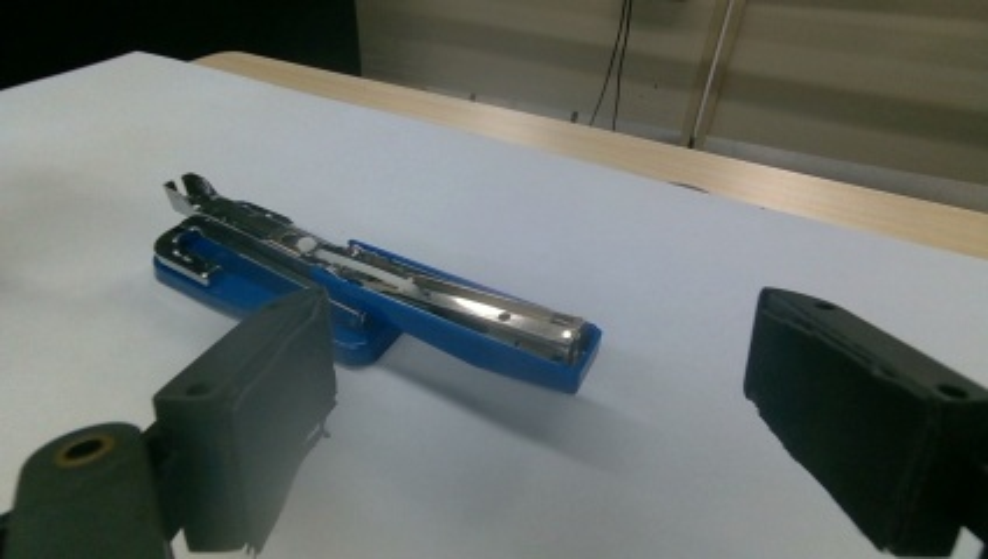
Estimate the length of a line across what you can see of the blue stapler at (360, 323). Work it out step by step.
Actual size: about 4.9 cm
Edges: (345, 365), (387, 251)
Size in pixels = sqrt((387 - 345)^2 + (365 - 251)^2) = 121 px
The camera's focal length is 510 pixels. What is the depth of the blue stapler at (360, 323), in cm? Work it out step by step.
Distance = focal length * actual size / size in pixels = 510 * 4.9 / 121 = 20.7 cm
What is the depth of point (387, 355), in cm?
20.9
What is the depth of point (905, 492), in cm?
6.4
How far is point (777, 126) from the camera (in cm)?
127.5
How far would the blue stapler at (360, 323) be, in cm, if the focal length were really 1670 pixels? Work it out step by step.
Distance = focal length * actual size / size in pixels = 1670 * 4.9 / 121 = 67.6 cm
